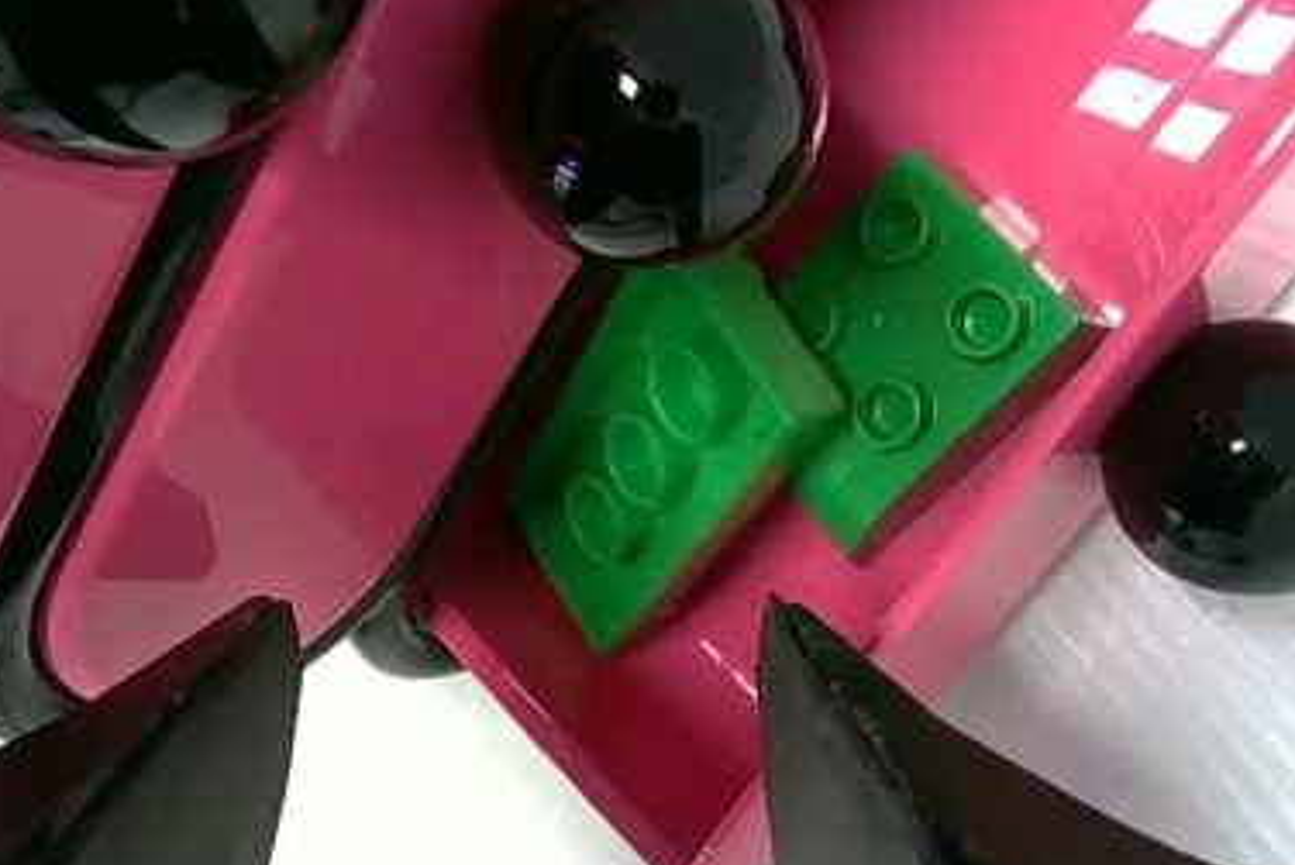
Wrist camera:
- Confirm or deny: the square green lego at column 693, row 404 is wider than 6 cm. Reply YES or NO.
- NO
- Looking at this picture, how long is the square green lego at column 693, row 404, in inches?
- around 2.0 in
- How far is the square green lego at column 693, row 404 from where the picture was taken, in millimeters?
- Depth: 183 mm.
